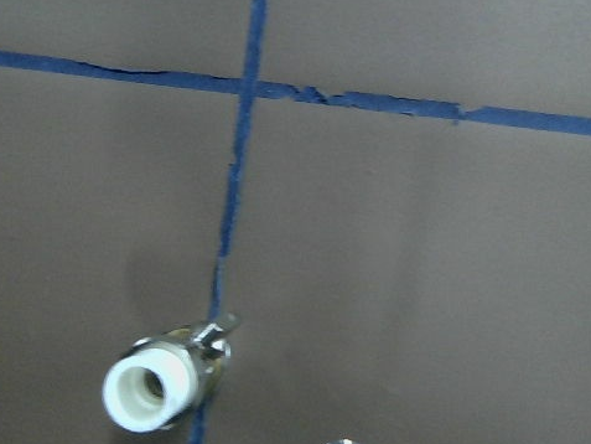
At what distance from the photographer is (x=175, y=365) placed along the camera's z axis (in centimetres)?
26.2

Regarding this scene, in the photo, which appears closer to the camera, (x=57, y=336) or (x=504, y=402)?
(x=504, y=402)

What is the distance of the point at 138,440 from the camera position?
35.4cm

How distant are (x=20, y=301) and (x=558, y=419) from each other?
0.33 meters

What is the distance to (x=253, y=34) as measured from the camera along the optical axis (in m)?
0.35

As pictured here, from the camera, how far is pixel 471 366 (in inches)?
12.89

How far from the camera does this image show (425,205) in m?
0.33

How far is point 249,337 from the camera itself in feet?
1.14

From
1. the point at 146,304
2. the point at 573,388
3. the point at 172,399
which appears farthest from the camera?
the point at 146,304

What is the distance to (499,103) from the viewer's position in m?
0.33

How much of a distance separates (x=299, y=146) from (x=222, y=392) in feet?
0.51

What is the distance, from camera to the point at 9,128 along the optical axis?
373 millimetres

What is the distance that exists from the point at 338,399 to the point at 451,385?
0.214 ft

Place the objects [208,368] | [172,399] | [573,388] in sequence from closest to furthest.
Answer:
[172,399] < [208,368] < [573,388]

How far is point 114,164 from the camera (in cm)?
36.2

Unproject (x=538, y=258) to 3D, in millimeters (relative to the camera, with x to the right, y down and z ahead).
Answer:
(138, 21, 324)

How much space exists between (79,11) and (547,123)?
29.8cm

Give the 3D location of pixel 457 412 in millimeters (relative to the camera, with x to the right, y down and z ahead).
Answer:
(92, 108, 328)

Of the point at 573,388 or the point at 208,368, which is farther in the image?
the point at 573,388

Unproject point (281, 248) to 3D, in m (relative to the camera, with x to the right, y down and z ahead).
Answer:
(-0.008, 0.016, 0.345)

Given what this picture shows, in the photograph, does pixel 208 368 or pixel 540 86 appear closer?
pixel 208 368

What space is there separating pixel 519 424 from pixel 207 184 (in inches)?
8.99

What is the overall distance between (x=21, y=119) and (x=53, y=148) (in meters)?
0.03
